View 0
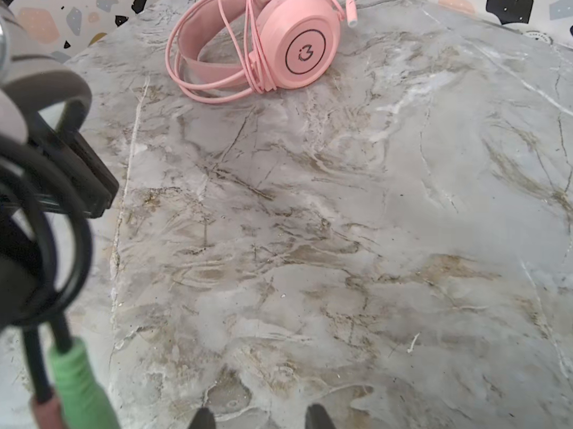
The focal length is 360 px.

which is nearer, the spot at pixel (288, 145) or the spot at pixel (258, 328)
spot at pixel (258, 328)
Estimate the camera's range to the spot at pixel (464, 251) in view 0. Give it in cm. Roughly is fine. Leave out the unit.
33
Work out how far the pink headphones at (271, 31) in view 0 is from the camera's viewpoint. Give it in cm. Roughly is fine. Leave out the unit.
39
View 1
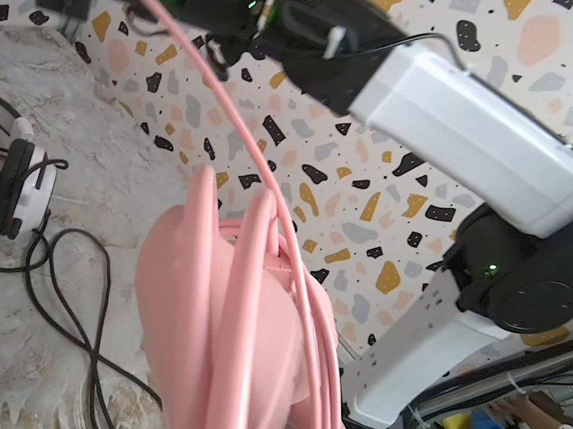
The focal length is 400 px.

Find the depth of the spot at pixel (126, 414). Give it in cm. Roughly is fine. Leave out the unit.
41
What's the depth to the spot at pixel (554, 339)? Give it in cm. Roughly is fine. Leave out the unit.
80
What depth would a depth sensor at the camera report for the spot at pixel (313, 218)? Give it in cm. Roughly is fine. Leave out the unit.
81
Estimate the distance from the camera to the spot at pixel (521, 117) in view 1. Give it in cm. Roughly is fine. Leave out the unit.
30
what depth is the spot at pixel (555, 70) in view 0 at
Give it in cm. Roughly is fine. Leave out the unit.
44
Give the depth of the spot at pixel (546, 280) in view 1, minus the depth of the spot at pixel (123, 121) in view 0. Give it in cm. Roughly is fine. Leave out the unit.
-13
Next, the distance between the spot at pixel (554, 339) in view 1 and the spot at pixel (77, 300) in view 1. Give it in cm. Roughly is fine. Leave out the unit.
80
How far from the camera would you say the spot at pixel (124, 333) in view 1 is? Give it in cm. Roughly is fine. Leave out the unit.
46
